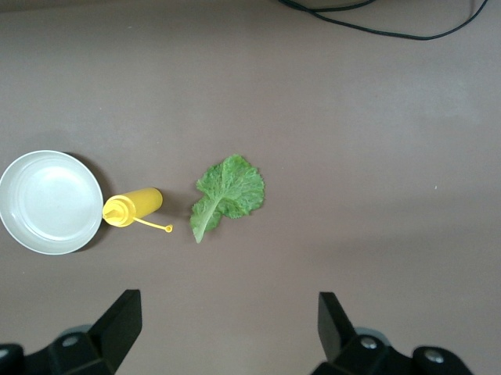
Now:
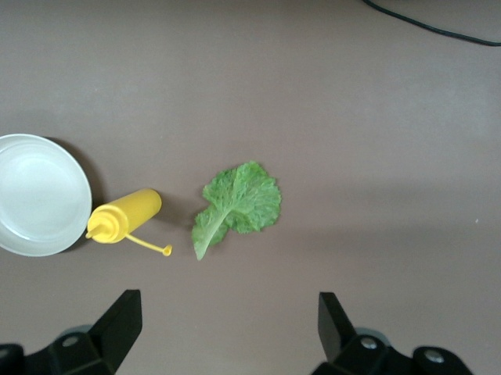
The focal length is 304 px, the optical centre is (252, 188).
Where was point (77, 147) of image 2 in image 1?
[87, 158]
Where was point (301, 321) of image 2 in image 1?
[294, 293]
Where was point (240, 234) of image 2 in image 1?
[232, 219]
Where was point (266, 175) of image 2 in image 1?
[249, 165]
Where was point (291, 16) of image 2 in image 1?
[255, 32]
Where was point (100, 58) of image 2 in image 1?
[102, 83]
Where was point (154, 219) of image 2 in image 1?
[157, 212]
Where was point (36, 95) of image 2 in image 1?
[51, 118]
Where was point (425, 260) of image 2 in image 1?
[396, 227]
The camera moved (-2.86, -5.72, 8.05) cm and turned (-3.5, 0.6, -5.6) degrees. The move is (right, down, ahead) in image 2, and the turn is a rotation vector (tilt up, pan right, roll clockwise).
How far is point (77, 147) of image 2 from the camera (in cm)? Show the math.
Same point in image 1: (87, 158)
Lens distortion: small
Without the rotation = (87, 158) rotated by (3.5, -0.6, 5.6) degrees = (86, 122)
Parallax in y = 122 − 147 = -25 px
Pixels from centre = 122 − 188 = -66 px
Depth = (focal length × move down − pixels from centre × move ahead) / parallax = (304 × (-5.72) − (-66) × 8.05) / (-25) = (-1738.88 − (-531.3)) / (-25) = -1207.58 / (-25) = 48.3 cm
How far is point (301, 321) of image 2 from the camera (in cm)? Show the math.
Same point in image 1: (294, 293)
Lens distortion: small
Without the rotation = (294, 293) rotated by (3.5, -0.6, 5.6) degrees = (281, 276)
Parallax in y = 276 − 321 = -45 px
Pixels from centre = 276 − 188 = 88 px
Depth = (focal length × move down − pixels from centre × move ahead) / parallax = (304 × (-5.72) − 88 × 8.05) / (-45) = (-1738.88 − 708.4) / (-45) = -2447.28 / (-45) = 54.4 cm
